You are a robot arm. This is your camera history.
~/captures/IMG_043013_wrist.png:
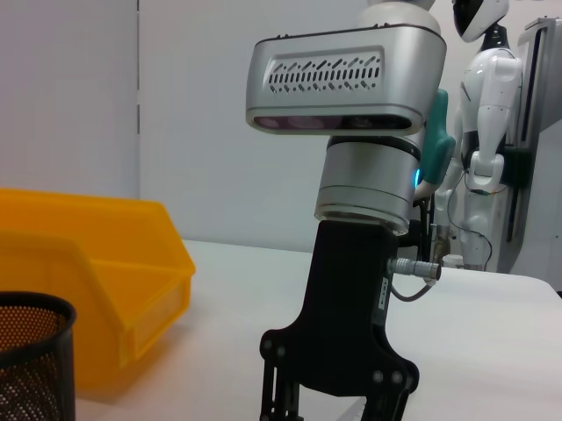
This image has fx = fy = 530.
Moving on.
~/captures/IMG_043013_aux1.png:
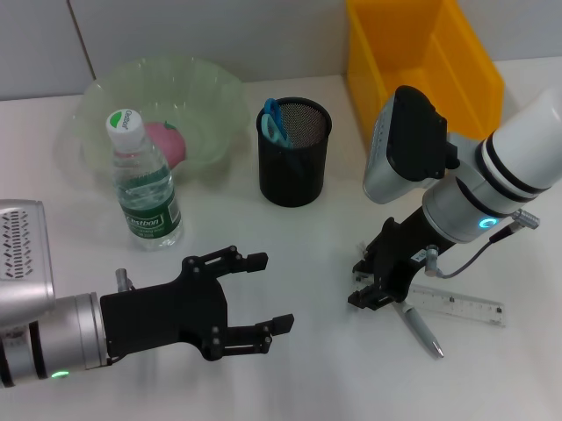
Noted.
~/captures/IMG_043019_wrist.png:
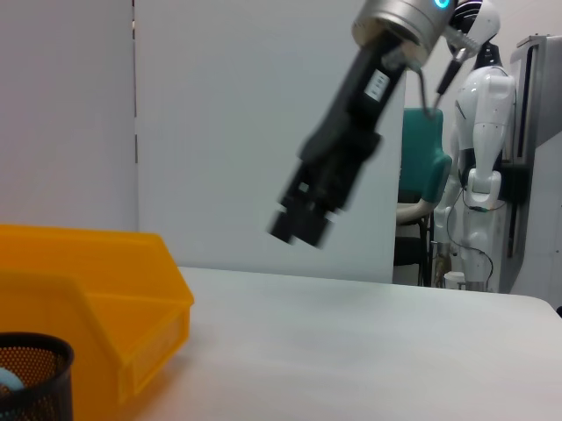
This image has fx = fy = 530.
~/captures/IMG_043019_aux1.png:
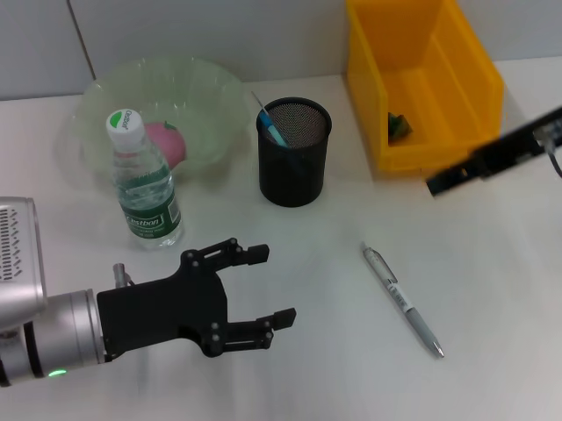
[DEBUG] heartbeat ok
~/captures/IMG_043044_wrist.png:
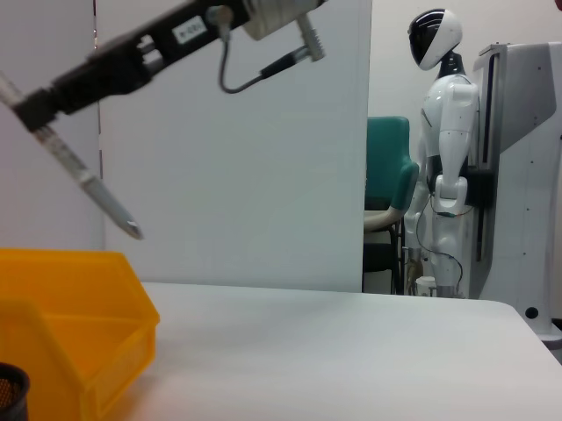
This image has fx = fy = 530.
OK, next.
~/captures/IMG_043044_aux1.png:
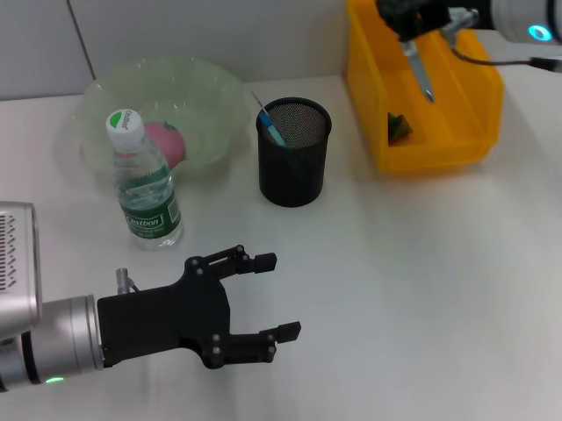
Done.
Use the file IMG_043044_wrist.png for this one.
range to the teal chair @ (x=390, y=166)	1.729 metres
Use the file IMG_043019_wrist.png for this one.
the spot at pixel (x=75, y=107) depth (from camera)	0.660 metres
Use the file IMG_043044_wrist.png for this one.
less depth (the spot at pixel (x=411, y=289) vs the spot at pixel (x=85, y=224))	the spot at pixel (x=85, y=224)
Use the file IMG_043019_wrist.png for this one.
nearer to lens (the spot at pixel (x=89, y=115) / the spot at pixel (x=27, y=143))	the spot at pixel (x=27, y=143)
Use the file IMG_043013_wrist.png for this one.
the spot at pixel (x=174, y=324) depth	0.512 metres
